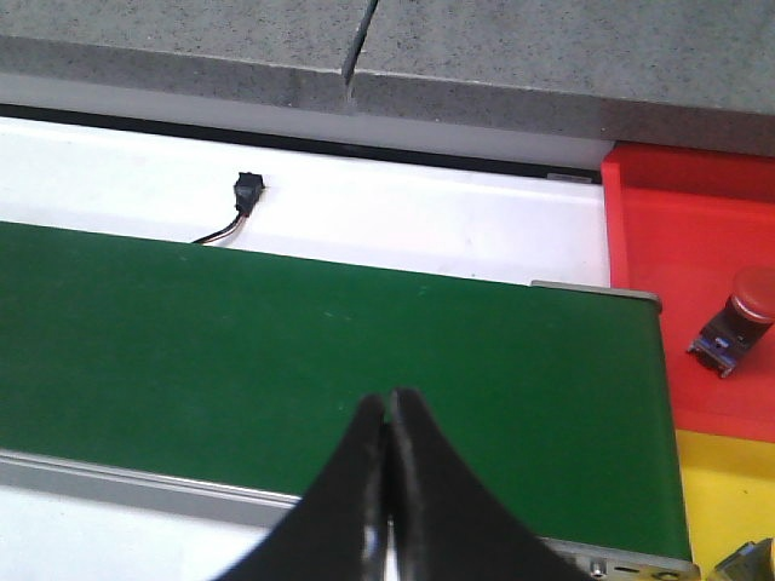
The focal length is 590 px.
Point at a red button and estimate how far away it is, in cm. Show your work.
Pixel: (755, 281)
Edge pixels: (753, 266), (753, 315)
Apparent size = 315 − 266 = 49 px
Physical size ≈ 3.1 cm
Distance from the camera = focal length × physical size / apparent size = 590 × 3.1 / 49 = 37.3 cm
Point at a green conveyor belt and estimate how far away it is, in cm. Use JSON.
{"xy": [184, 360], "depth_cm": 34.2}
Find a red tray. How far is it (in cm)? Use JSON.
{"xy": [690, 214], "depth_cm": 49.9}
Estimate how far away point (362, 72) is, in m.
0.463
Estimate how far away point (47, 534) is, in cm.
34.9
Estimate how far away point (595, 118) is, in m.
0.458
